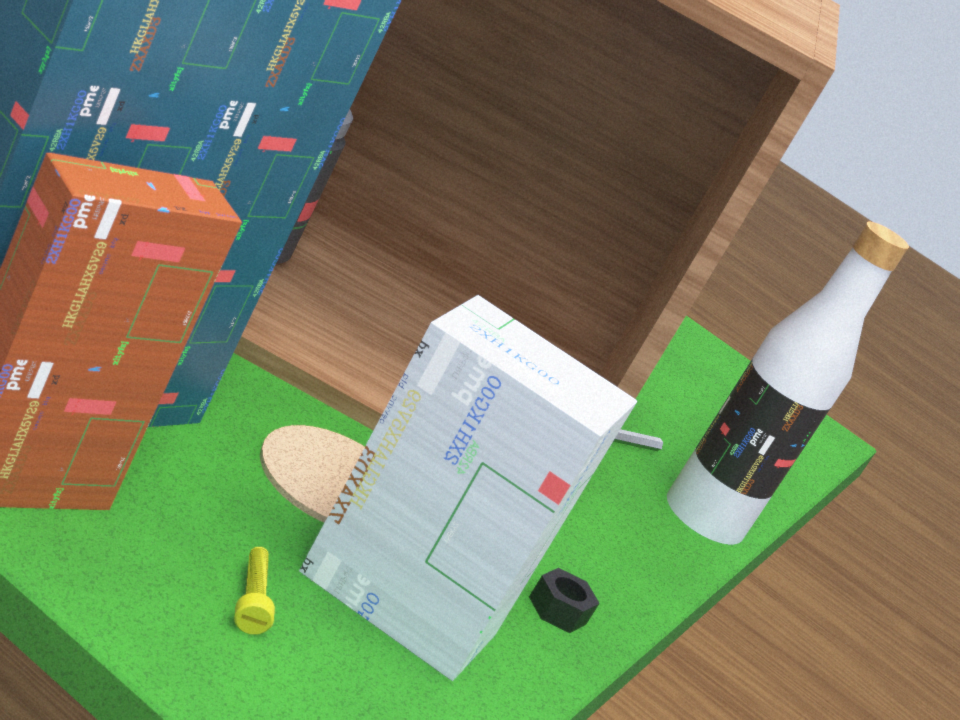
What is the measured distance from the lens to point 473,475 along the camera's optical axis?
0.834 metres

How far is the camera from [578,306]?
3.984 ft

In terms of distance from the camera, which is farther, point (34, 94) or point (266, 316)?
point (266, 316)

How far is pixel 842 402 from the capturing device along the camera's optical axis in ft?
12.972

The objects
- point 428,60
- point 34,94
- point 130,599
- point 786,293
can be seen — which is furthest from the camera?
point 786,293

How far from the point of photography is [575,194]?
118.5 cm

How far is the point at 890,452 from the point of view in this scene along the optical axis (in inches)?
150.77

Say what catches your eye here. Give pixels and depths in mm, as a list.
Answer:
- nut (563,600): 952 mm

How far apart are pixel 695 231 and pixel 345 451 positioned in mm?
261

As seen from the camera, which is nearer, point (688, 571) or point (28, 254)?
point (28, 254)

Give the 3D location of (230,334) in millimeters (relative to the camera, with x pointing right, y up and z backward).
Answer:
(-136, 14, -931)

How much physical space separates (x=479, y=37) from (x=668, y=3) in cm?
26.3

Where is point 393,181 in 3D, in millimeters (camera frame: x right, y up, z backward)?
(-61, 127, -1209)

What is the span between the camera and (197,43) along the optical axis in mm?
782

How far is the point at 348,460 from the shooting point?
997 mm

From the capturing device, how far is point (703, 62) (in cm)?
113.4

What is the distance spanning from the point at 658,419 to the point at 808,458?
0.479 ft

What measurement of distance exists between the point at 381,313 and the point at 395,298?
1.32 inches
